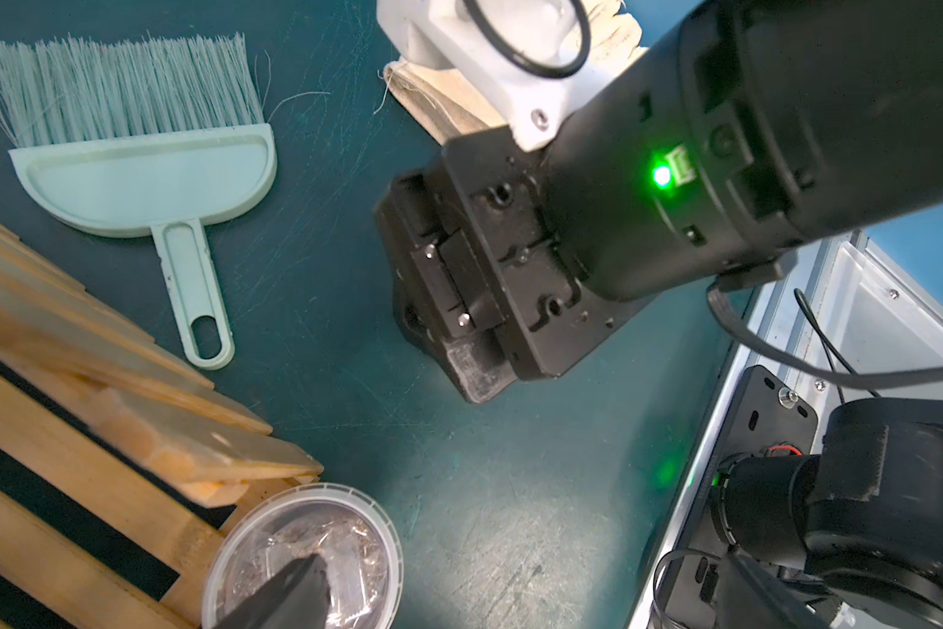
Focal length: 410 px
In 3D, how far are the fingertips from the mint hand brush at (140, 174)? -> approximately 27.9 centimetres
